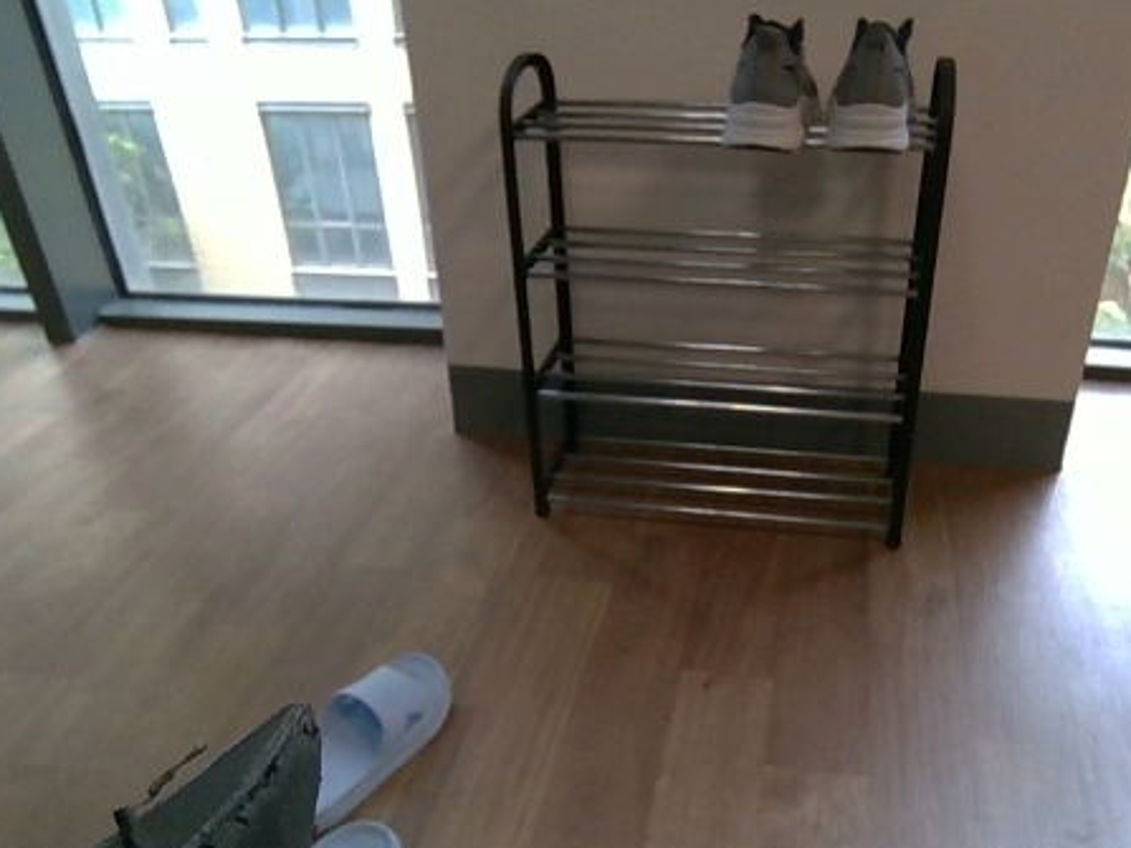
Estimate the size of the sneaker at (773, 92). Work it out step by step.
True size ≈ 11.5 cm
Endpoints: (767, 147), (782, 27)
Size in the image = √((782 - 767)² + (147 - 27)²) = 121 px
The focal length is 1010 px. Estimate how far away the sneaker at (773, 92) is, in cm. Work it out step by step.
Depth = focal length × true size / size in the image = 1010 × 11.5 / 121 = 96.0 cm
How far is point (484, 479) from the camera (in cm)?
132.6
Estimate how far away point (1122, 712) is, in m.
0.967
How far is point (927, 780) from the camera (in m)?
0.895
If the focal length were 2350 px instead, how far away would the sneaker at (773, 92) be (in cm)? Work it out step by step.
Depth = focal length × true size / size in the image = 2350 × 11.5 / 121 = 223.3 cm
